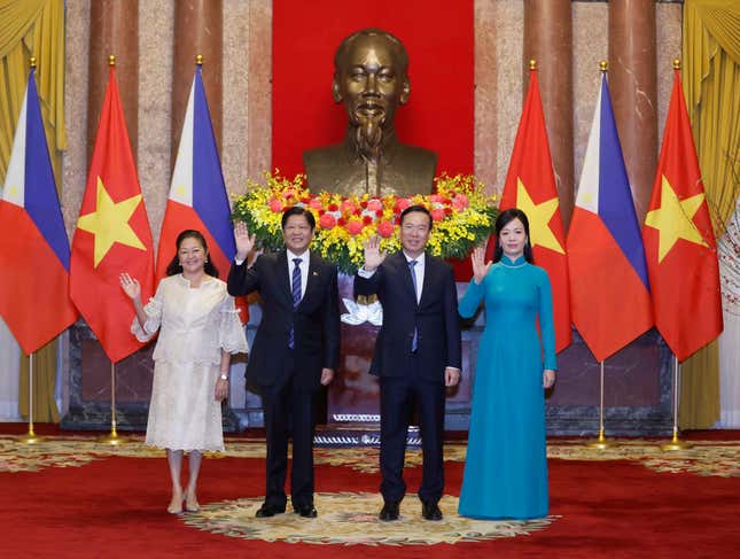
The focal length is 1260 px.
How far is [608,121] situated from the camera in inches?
402

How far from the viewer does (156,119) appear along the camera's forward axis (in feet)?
39.0

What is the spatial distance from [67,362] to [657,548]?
7.49 meters

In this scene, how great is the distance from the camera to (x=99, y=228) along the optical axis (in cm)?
1012

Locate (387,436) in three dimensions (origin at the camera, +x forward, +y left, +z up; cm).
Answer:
(644, -9, -80)

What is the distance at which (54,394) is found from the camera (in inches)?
467

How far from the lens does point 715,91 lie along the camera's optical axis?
11.8 metres

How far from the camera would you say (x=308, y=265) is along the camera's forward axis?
259 inches

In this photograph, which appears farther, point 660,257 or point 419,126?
point 419,126

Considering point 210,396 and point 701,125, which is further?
point 701,125

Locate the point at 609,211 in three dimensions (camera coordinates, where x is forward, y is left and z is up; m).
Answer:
(10.14, -1.92, 0.54)

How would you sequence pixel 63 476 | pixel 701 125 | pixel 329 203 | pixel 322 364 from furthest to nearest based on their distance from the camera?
pixel 701 125, pixel 329 203, pixel 63 476, pixel 322 364

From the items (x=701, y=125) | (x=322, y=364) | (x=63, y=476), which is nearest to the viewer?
(x=322, y=364)

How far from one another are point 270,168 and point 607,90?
342 centimetres

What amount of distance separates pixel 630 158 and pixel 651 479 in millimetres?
4384

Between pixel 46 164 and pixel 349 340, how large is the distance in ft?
9.33

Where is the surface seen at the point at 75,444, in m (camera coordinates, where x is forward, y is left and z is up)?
(9.81, 2.29, -1.28)

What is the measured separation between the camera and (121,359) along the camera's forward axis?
10547mm

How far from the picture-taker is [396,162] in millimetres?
10727

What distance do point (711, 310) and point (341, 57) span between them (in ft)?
12.1

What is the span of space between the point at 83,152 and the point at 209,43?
1564 millimetres

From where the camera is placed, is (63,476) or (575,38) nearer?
(63,476)

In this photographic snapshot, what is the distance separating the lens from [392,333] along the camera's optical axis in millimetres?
6496
